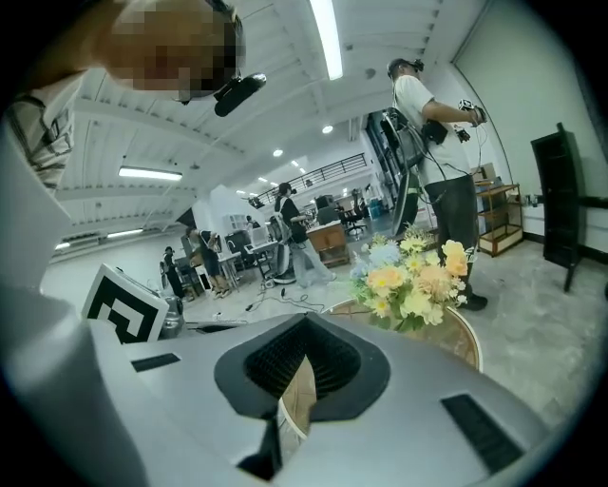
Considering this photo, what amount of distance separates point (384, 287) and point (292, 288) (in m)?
2.093

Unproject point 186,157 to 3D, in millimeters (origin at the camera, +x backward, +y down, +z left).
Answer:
(-2020, -1629, 2219)

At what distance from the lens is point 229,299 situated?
8.247 feet

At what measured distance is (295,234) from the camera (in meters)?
1.847

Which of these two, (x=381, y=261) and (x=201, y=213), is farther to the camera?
(x=201, y=213)

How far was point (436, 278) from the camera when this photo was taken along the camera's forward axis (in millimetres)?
177

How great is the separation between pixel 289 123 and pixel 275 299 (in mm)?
3113

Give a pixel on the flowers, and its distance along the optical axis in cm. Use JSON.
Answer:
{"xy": [412, 282], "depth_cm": 20.0}

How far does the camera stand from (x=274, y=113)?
192.2 centimetres

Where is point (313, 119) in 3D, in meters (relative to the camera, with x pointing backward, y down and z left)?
(-2.258, -2.386, -0.158)

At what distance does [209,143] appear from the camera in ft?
6.139

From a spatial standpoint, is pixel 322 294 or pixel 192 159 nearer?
pixel 322 294

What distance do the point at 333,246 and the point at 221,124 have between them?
2754 millimetres

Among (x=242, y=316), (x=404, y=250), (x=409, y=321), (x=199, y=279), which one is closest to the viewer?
(x=409, y=321)

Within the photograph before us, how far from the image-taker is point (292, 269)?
9.191ft

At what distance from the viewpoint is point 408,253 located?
24.1 centimetres

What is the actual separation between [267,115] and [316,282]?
9.408 ft

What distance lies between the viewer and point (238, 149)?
2559 millimetres
